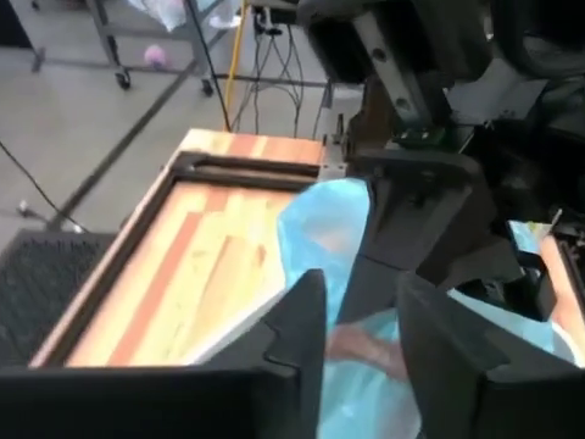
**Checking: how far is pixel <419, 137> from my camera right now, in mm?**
about 149 mm

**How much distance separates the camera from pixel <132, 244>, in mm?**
about 695 mm

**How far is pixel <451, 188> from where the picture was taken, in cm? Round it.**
about 14 cm

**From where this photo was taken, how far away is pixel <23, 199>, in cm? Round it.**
about 198 cm

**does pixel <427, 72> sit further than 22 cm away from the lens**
nope

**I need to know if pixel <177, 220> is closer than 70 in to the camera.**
yep

